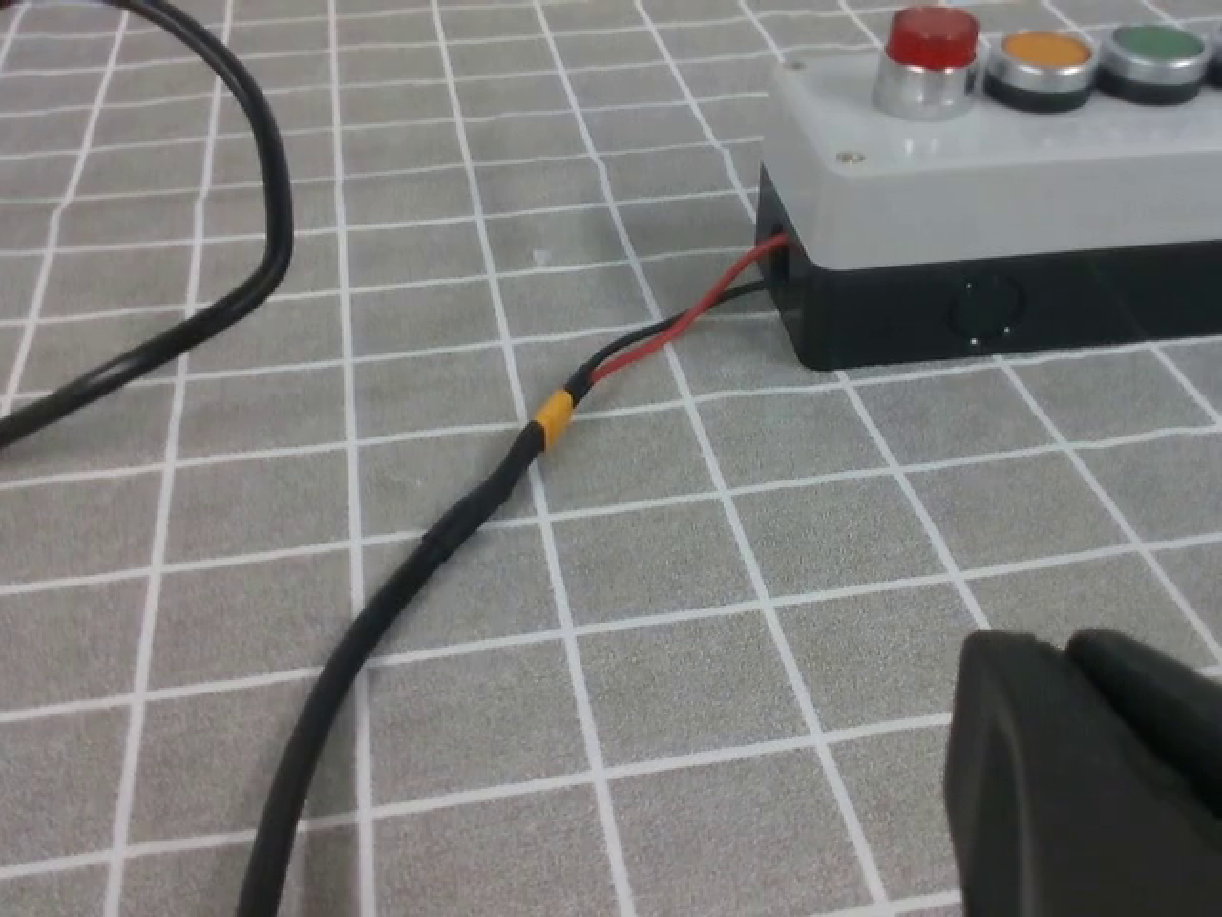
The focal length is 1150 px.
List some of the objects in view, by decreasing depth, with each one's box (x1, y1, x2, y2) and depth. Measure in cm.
1. black cable: [0, 0, 294, 449]; 31.4 cm
2. black cable: [237, 313, 682, 917]; 23.8 cm

